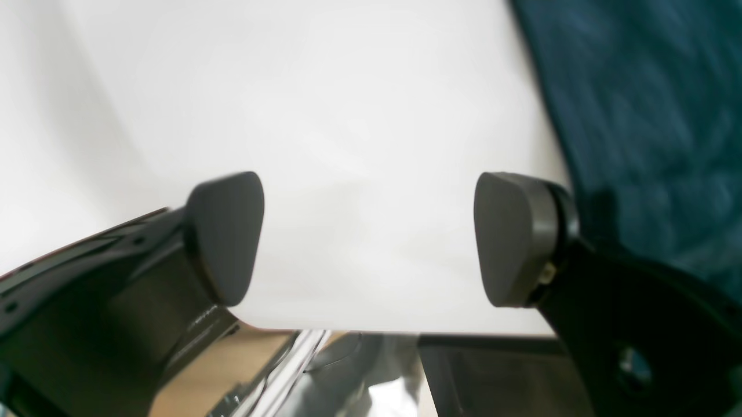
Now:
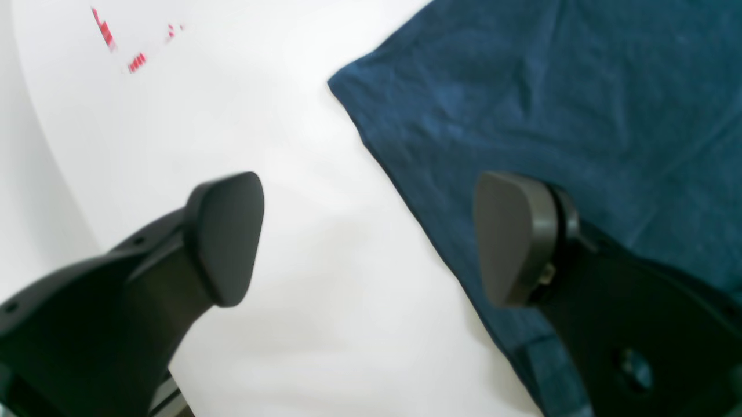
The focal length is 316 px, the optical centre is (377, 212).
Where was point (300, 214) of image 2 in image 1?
[357, 34]
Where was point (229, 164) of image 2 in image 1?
out of view
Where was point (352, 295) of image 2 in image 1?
[408, 146]
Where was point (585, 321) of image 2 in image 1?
on the gripper
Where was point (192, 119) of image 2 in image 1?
out of view
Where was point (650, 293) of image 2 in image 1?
on the gripper
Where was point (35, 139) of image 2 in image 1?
out of view
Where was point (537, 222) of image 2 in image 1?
on the gripper
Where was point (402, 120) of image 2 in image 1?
out of view
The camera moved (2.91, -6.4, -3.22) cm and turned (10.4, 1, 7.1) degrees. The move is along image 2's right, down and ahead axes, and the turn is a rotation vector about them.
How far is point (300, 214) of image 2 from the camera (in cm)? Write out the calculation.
In image 1: (357, 34)
Lens distortion: small
With the camera's turn undone = (357, 34) rotated by (-10.4, -1, -7.1) degrees = (336, 107)
Parallax in y = 107 - 214 = -107 px
Pixels from centre = 107 - 212 = -105 px
Depth = (focal length * move down - pixels from centre * move ahead) / parallax = (316 * (-6.4) - (-105) * (-3.22)) / (-107) = (-2022.4 - 338.1) / (-107) = -2360.5 / (-107) = 22.1 cm
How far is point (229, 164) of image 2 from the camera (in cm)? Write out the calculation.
In image 1: out of view, so can't triangulate
Estimated depth ~ 23.2 cm
